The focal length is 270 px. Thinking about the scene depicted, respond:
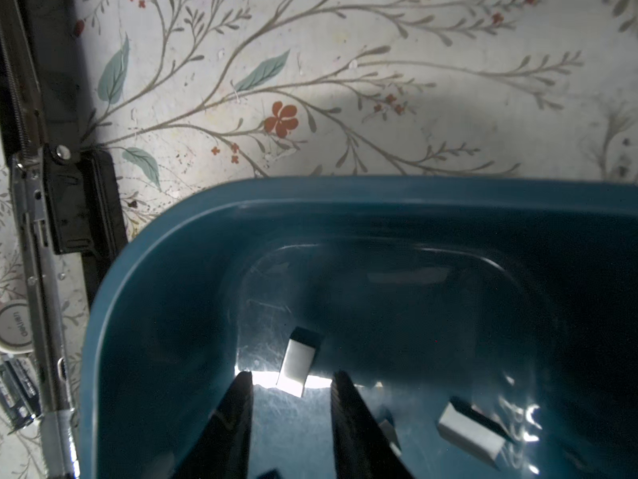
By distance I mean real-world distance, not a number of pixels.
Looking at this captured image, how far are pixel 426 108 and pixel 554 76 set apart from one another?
0.049 meters

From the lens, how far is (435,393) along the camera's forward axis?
124 mm

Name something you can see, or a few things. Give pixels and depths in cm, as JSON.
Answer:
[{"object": "staples", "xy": [294, 359], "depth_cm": 12.4}]

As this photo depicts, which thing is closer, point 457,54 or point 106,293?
point 106,293

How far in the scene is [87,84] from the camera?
0.417 feet

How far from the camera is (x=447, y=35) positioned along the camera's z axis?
0.117 meters

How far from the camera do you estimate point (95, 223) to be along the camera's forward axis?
0.393 ft

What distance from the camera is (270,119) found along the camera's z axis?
0.123m

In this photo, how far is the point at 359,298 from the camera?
12.2 cm

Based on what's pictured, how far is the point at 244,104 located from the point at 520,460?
18.9 centimetres

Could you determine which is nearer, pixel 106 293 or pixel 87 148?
pixel 106 293

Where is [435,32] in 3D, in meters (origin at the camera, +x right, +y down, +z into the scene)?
(0.049, -0.082, 0.117)

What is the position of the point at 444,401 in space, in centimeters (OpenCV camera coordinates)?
(5.3, 6.6, 12.4)

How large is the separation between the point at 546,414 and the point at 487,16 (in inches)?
6.07

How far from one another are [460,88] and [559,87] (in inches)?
1.44

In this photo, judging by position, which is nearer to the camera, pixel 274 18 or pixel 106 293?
pixel 106 293

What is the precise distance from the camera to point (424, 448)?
0.415 ft

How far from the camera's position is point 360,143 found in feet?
0.400
